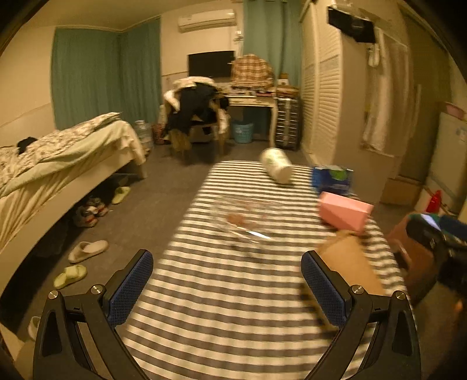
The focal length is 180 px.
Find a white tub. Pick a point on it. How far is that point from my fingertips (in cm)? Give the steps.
Where the fingertips would meet: pixel (226, 247), depth ≈ 13.1 cm
White tub: pixel (276, 169), depth ≈ 41.7 cm
Forward = object depth - fingertip depth = 41.7 - 13.1 = 28.6 cm
Right of the fingertips ≈ 12.0 cm
Down from the fingertips ≈ -10.9 cm
Straight-line distance = √(forward² + right² + down²) = √(28.6² + 12.0² + (-10.9)²) = 32.9 cm
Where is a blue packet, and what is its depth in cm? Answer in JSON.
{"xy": [331, 178], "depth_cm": 36.3}
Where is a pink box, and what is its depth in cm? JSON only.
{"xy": [344, 211], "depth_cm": 25.7}
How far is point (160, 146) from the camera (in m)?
2.575
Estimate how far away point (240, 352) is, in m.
0.135
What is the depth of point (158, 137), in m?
2.593
